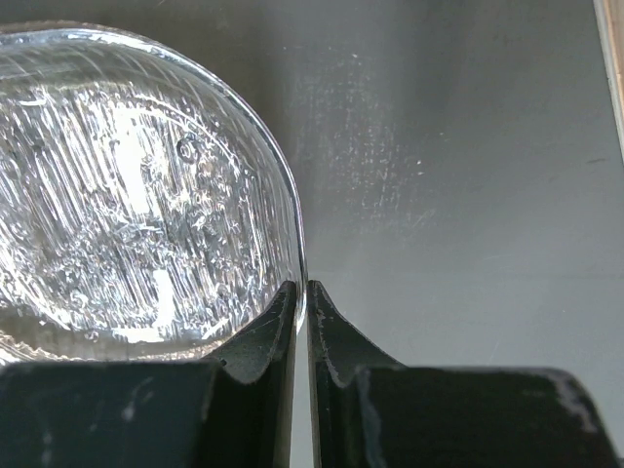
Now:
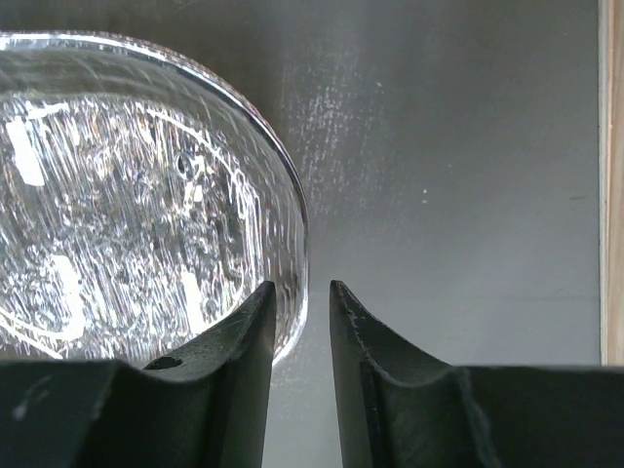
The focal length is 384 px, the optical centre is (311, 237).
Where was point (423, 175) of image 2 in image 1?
[415, 146]
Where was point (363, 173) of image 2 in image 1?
[351, 146]
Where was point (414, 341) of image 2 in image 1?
[432, 325]
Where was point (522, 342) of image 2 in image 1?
[555, 327]
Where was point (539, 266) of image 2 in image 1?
[562, 240]
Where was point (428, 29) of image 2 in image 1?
out of view
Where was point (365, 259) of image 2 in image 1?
[366, 237]
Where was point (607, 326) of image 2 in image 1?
out of view
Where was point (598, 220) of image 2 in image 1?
out of view
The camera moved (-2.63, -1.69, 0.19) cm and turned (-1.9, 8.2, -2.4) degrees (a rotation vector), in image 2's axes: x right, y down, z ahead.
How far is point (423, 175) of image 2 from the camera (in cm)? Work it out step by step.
Match in image 1: (415, 146)
Lens distortion: small
With the camera's turn undone = (415, 146) rotated by (1.9, -8.2, 2.4) degrees = (362, 138)
Shift in x = 362 - 423 = -61 px
Pixels from centre = 362 - 311 = 51 px
Depth = (focal length × move right - pixels from centre × move ahead) / shift = (384 × (-2.63) - 51 × 0.19) / (-61) = (-1009.92 - 9.69) / (-61) = -1019.61 / (-61) = 16.7 cm
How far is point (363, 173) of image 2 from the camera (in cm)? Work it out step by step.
Match in image 1: (351, 146)
Lens distortion: small
With the camera's turn undone = (351, 146) rotated by (1.9, -8.2, 2.4) degrees = (300, 134)
Shift in x = 300 - 363 = -63 px
Pixels from centre = 300 - 311 = -11 px
Depth = (focal length × move right - pixels from centre × move ahead) / shift = (384 × (-2.63) - (-11) × 0.19) / (-63) = (-1009.92 - (-2.09)) / (-63) = -1007.83 / (-63) = 16.0 cm
